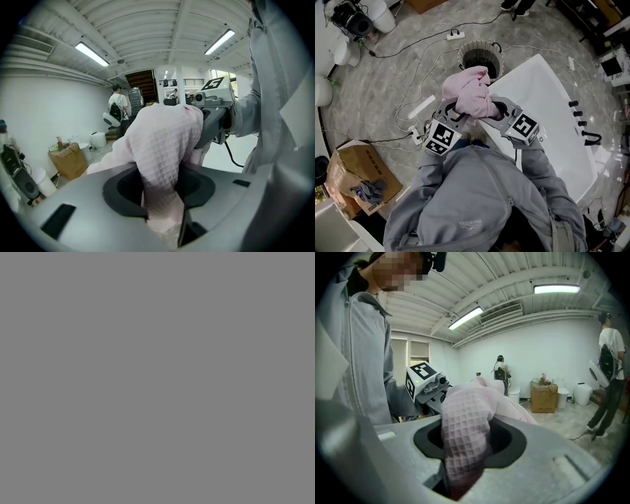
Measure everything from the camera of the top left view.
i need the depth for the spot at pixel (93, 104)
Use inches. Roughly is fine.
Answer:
94
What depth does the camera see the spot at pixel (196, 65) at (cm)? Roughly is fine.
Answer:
244
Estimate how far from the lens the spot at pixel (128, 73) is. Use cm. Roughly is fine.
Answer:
265
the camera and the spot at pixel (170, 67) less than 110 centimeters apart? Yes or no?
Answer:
no
